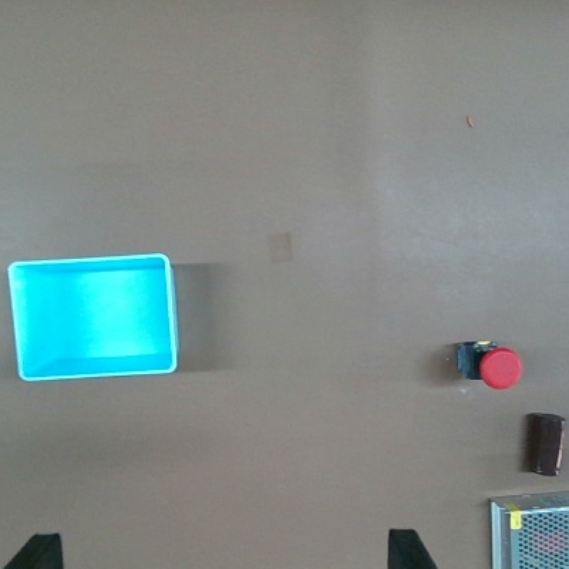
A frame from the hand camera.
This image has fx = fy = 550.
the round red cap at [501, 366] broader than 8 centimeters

No.

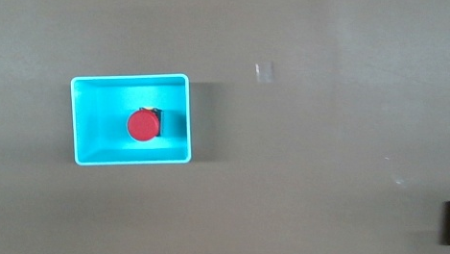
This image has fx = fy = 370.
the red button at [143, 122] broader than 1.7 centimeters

Yes.

